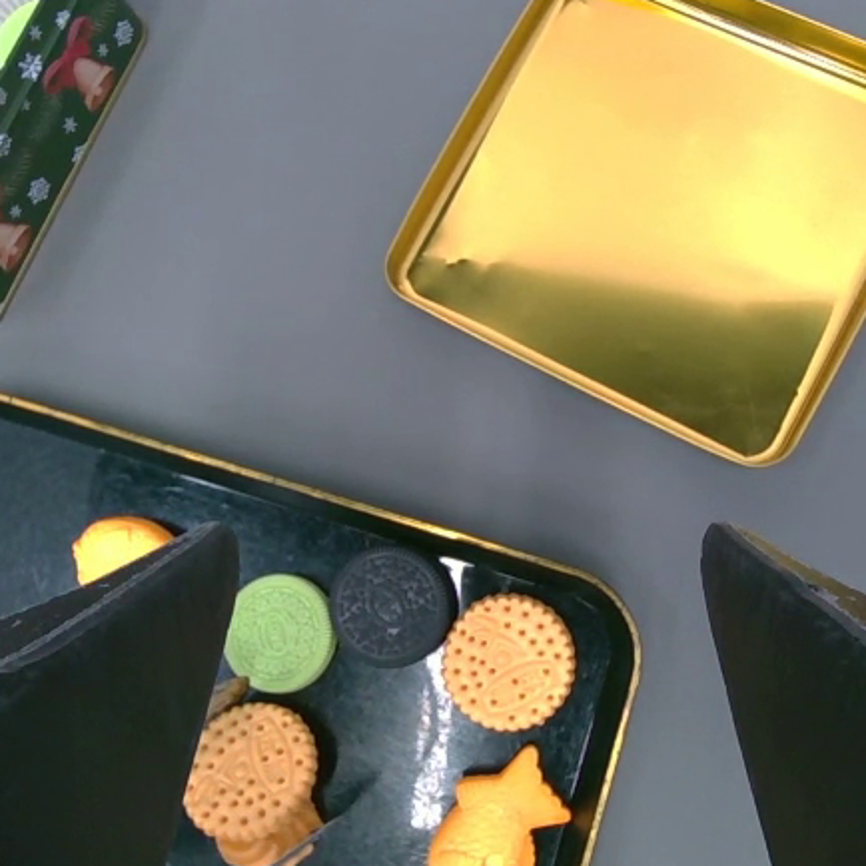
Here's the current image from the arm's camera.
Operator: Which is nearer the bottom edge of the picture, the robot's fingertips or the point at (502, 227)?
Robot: The robot's fingertips
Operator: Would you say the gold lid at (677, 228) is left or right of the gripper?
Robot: Right
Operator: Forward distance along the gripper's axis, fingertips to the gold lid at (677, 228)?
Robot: Around 7.2in
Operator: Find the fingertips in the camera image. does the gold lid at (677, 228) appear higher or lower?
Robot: Higher
